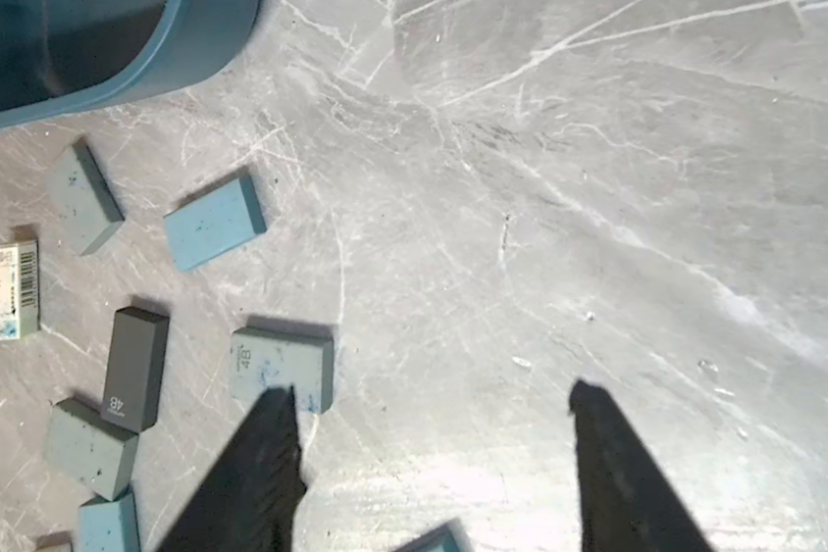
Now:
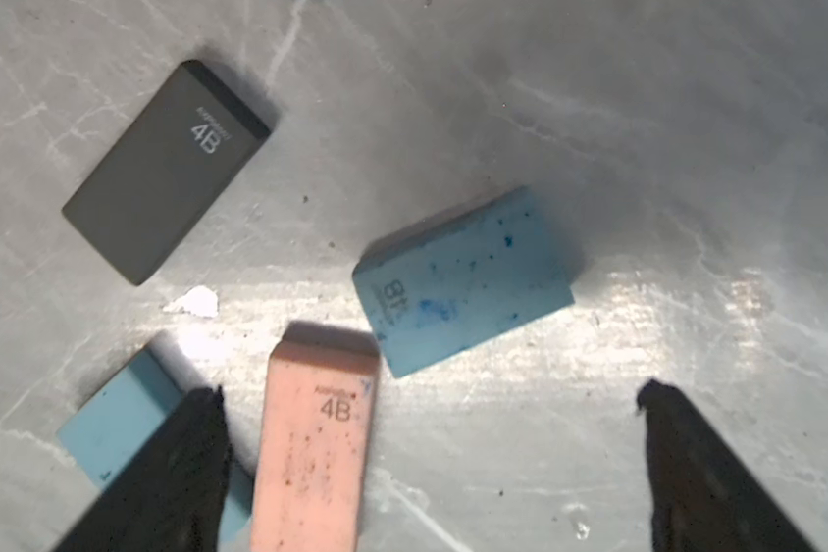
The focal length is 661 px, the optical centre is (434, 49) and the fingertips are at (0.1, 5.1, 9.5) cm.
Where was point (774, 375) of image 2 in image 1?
out of view
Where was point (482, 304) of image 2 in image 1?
out of view
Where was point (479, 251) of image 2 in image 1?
out of view
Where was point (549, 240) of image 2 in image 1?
out of view
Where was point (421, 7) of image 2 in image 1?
[380, 412]
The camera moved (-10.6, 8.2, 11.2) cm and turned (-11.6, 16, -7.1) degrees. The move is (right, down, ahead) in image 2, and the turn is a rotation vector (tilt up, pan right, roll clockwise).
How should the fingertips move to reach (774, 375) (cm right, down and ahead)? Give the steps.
Same point in image 1: out of view, so can't triangulate
Depth by eye ≈ 15.2 cm
Right of the camera ≈ 7.9 cm
Down from the camera ≈ 7.0 cm
From the fingertips = (right, down, depth) - fingertips = (7.9, 7.0, 15.2) - (0.1, 5.1, 9.5) = (7.8, 1.9, 5.7) cm
Between the fingers? no
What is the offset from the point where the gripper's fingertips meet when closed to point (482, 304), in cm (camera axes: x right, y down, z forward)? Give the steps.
Same point in image 1: out of view, so can't triangulate
Depth by eye ≈ 14.6 cm
Right of the camera ≈ 1.1 cm
Down from the camera ≈ 5.3 cm
From the fingertips = (right, down, depth) - fingertips = (1.1, 5.3, 14.6) - (0.1, 5.1, 9.5) = (1.0, 0.2, 5.1) cm
Between the fingers? no
